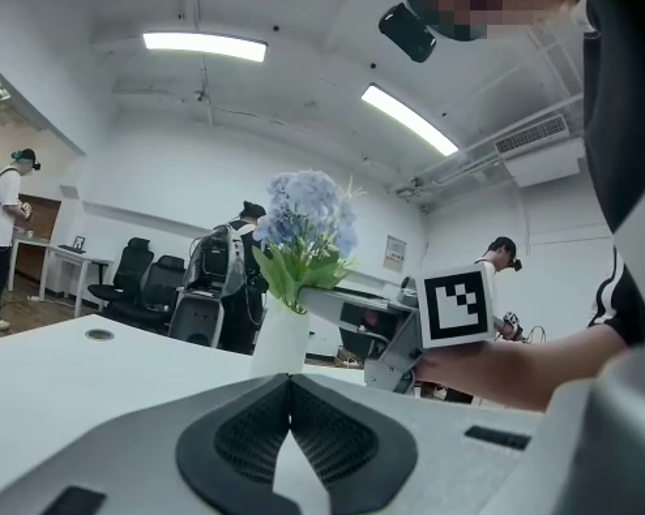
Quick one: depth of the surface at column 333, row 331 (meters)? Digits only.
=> 2.90
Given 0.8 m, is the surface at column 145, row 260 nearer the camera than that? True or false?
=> false
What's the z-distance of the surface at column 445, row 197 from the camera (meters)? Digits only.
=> 3.28
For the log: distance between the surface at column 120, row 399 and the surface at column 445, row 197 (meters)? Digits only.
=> 4.18
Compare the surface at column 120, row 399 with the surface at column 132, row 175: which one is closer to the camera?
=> surface at column 120, row 399
